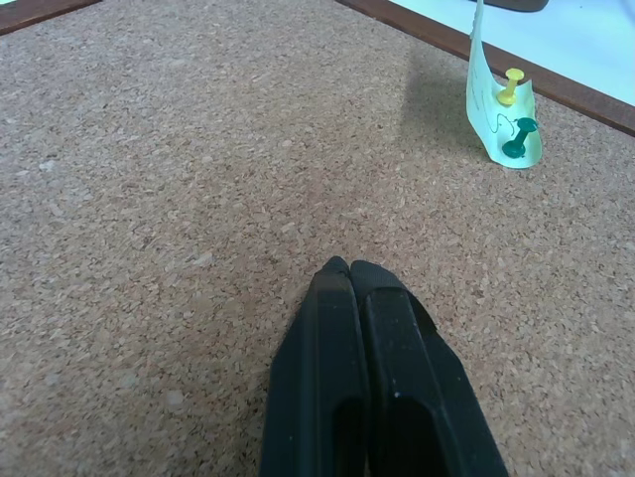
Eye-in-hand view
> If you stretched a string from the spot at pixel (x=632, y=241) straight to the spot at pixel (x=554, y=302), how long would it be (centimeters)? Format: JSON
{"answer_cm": 4.2}
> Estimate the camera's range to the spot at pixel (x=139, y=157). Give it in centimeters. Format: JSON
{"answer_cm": 12.5}
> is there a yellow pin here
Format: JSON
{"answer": true}
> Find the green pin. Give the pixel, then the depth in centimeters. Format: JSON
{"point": [515, 141], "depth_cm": 14.0}
